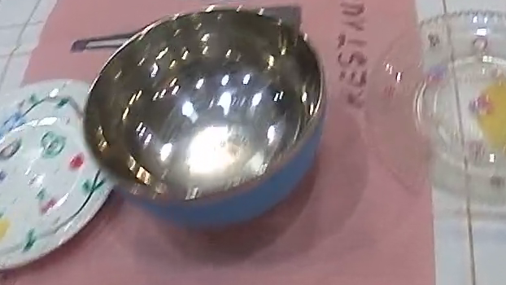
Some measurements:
Q1. Determine if the plate near (23, 183) sits right or left of the blue steel-rimmed bowl near (204, 117) in the picture.
A1. Left

Q2. Does the blue steel-rimmed bowl near (204, 117) have a width smaller than 6.4 in?
A2. Yep

Q3. For the plate near (23, 183) to reach the blue steel-rimmed bowl near (204, 117), which vertical direction in the image does it need to move?
A3. Up

